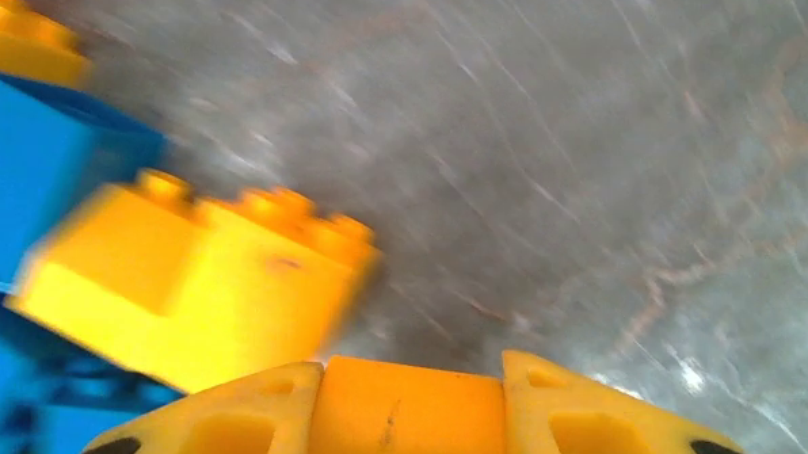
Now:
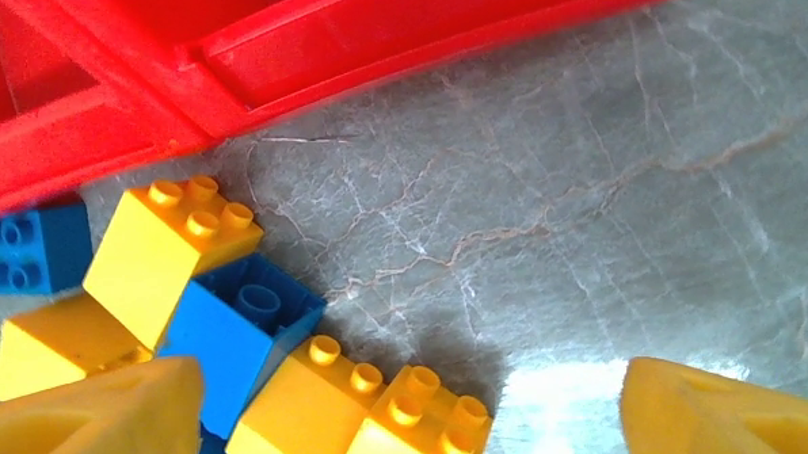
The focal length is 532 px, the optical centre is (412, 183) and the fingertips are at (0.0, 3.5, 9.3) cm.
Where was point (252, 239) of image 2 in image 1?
[73, 60]
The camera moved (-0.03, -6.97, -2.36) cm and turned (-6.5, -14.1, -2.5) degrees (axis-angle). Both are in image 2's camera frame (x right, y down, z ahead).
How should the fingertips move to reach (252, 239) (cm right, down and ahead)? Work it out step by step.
In image 1: (73, 60)
Lens distortion: small
With the camera's turn undone = (73, 60) rotated by (6.5, 14.1, 2.5) degrees = (234, 1)
Shift in y = 1 - 239 = -238 px
Pixels from centre = 1 - 183 = -182 px
Depth = (focal length · move down - pixels from centre · move ahead) / shift = (532 · (-6.97) - (-182) · (-2.36)) / (-238) = (-3708.04 - 429.52) / (-238) = -4137.56 / (-238) = 17.4 cm
Right of the camera = (x - centre x) · depth / focal length = (252 - 412) · 17.4 / 532 = -5.2 cm
Down from the camera = (y - centre y) · depth / focal length = (239 - 183) · 17.4 / 532 = 1.8 cm
From the fingertips = (right, down, depth) - fingertips = (-5.2, 1.8, 17.4) - (0.0, 3.5, 9.3) = (-5.2, -1.7, 8.1) cm
Between the fingers? no
